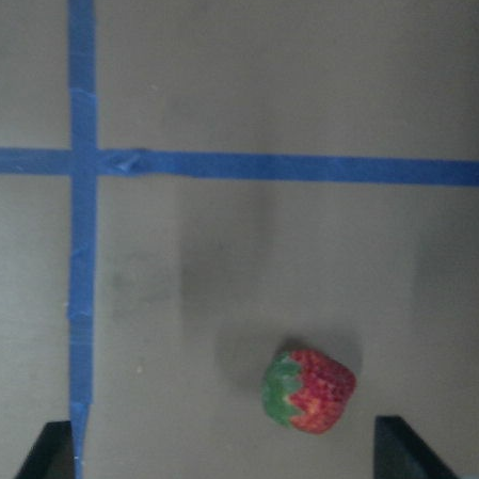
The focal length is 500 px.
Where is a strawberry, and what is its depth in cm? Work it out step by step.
Position in the image: (307, 388)
Opposite edges: (267, 370), (342, 410)
Apparent span = √((342 − 267)² + (410 − 370)²) = 85 px
Actual span ≈ 3.1 cm
Distance = focal length × actual span ÷ apparent span = 500 × 3.1 ÷ 85 = 18.2 cm
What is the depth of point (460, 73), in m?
0.184
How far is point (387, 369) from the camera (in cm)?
21.0
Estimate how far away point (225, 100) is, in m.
0.184
